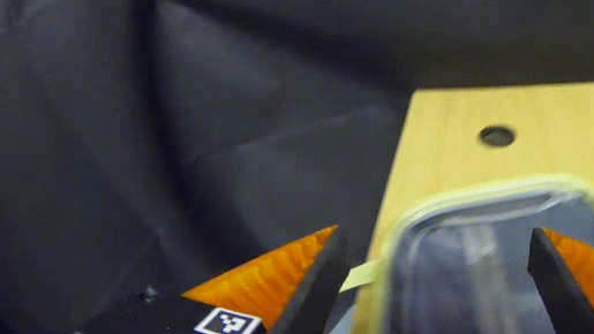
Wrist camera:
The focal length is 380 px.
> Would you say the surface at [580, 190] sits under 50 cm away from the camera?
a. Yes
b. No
a
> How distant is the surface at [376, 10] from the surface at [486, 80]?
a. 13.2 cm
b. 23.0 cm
b
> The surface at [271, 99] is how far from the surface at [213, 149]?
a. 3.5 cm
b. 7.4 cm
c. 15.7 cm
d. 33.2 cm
c
